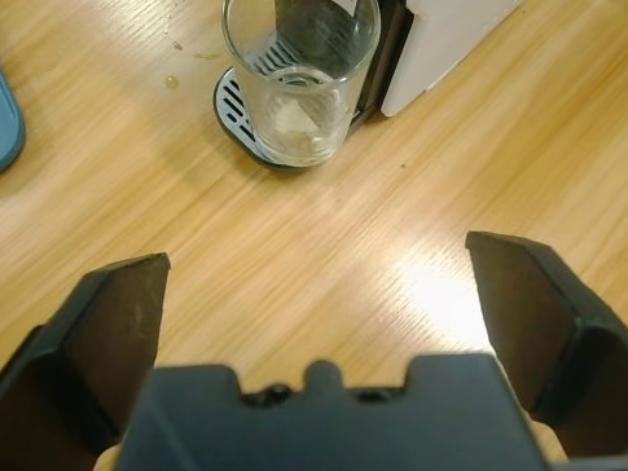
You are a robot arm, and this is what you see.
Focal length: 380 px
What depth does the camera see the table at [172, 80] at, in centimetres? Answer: 29.6 centimetres
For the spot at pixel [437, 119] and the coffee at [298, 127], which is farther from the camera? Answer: The spot at pixel [437, 119]
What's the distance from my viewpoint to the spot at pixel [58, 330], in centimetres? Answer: 7.5 centimetres
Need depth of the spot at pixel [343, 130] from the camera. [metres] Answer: 0.245 metres
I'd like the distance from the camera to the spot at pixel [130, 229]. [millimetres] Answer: 264 millimetres
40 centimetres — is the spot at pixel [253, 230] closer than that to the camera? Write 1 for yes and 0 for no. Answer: 1
